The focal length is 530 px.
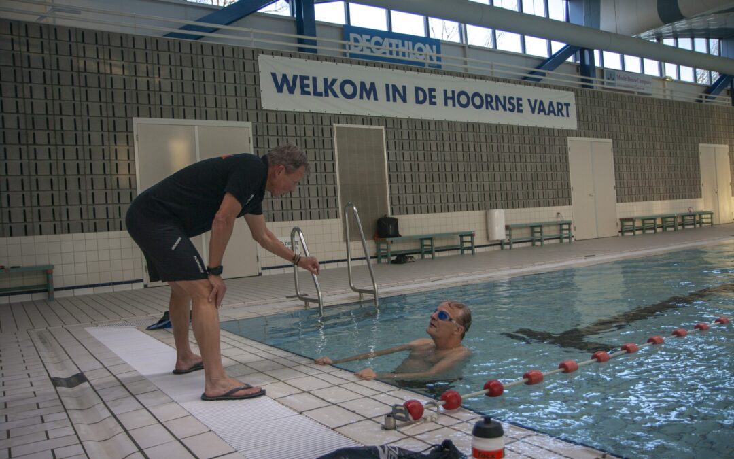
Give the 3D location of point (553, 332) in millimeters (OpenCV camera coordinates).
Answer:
(1375, 761, 3902)

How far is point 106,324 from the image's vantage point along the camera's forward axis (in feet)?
16.9

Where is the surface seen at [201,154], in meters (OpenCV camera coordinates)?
(-2.75, -1.24, 8.79)

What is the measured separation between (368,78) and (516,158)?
453 centimetres

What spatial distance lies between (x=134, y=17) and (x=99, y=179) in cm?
259

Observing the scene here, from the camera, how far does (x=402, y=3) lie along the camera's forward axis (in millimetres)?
9891

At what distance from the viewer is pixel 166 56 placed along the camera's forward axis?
27.8 feet

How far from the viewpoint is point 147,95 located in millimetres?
8336

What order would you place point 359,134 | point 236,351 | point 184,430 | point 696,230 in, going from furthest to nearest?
point 696,230 → point 359,134 → point 236,351 → point 184,430

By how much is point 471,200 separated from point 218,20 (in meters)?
6.55

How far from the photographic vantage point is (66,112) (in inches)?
303

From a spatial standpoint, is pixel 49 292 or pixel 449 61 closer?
pixel 49 292

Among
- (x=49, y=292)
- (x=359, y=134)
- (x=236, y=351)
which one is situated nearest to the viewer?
(x=236, y=351)

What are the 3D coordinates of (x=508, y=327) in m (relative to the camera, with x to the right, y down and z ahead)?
(1.11, 0.77, 4.17)

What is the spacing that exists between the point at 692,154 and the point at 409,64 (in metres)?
11.3

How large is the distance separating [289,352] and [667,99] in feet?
56.1

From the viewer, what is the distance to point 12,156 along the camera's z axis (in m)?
7.31

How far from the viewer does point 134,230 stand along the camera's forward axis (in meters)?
2.52

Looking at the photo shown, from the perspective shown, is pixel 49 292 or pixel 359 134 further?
pixel 359 134

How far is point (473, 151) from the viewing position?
1218 centimetres

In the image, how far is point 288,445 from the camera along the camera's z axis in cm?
186

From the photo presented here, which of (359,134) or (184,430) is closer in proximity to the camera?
(184,430)

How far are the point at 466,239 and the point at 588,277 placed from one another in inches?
209
